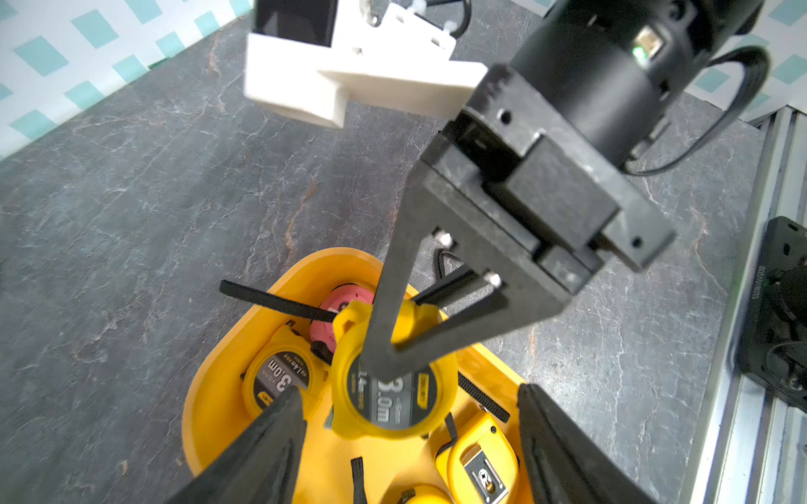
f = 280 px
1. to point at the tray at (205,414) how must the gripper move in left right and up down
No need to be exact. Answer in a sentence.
Centering the claw on the tray at (205,414) means moving it 0.13 m left and 0.09 m down.
